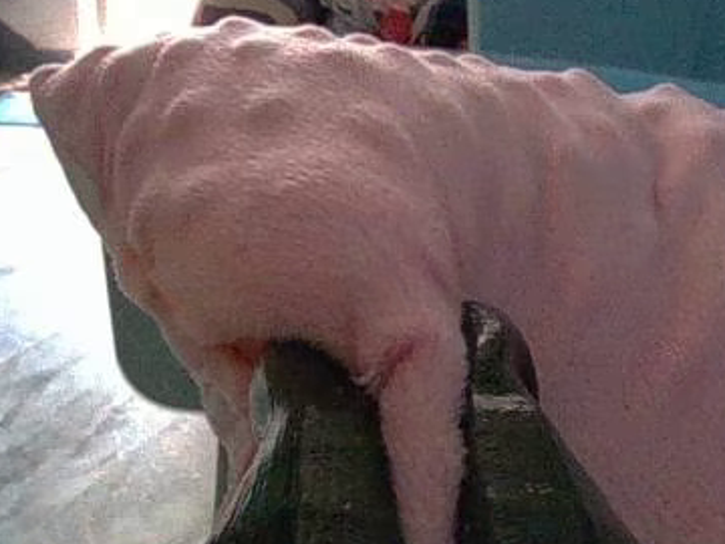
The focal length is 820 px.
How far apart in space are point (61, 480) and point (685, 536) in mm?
1116

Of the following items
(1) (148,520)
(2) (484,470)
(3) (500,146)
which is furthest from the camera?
(1) (148,520)

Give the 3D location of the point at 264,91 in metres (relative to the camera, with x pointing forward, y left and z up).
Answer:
(0.113, 0.013, 0.024)

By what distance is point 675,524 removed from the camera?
9.9 centimetres

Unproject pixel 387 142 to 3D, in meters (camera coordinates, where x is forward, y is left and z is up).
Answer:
(0.102, -0.003, 0.016)

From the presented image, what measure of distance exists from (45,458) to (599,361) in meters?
1.146

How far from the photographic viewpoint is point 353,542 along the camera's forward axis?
6.1 centimetres

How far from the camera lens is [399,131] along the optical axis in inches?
4.28

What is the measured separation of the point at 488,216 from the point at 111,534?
1.006m

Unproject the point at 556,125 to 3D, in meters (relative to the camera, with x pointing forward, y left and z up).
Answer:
(0.147, -0.034, 0.026)

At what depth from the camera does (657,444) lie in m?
0.108

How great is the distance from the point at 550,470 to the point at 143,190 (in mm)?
68

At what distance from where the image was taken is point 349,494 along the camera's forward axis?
0.064 m

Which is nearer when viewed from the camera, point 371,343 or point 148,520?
point 371,343

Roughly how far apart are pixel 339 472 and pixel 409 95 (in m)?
0.070

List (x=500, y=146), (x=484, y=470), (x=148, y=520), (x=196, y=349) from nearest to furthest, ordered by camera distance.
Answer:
(x=484, y=470), (x=196, y=349), (x=500, y=146), (x=148, y=520)

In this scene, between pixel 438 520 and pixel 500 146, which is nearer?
pixel 438 520

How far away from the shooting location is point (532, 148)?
13.8 centimetres

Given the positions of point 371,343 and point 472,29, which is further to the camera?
point 472,29

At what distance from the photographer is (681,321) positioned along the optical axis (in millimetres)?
124

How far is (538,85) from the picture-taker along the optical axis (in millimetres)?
162

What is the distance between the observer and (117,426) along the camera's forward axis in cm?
120.6
